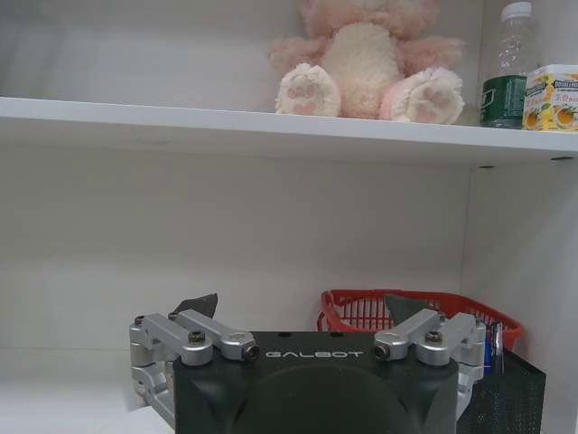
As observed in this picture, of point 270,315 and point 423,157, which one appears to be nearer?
point 423,157

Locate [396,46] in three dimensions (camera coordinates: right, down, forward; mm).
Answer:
(147, -226, 460)

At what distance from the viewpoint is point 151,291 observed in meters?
0.570

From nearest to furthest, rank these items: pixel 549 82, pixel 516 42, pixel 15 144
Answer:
pixel 549 82
pixel 516 42
pixel 15 144

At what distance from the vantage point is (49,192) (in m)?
0.549

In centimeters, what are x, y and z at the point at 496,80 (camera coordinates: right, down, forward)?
(26.8, -17.5, 44.5)

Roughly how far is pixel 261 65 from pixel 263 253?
298 mm

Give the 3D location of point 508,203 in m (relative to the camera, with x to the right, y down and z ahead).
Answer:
(0.315, -0.022, 0.496)

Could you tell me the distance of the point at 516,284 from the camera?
47.3 centimetres

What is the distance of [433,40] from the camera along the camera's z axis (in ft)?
1.465

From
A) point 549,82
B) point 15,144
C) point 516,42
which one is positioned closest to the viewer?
point 549,82

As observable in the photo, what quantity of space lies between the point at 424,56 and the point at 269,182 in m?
0.279

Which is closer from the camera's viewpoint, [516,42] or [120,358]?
[516,42]

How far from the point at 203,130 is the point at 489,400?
0.377 meters

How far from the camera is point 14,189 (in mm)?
545

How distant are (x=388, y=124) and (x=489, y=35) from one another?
372 millimetres

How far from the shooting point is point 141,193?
557 mm

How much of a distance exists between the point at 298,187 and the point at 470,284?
1.061 feet

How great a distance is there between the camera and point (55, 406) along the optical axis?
1.389 ft

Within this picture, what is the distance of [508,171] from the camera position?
50.0 cm

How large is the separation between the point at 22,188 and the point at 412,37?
0.617 meters

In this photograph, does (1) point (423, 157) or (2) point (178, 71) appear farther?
(2) point (178, 71)

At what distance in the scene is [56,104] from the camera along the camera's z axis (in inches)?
12.47
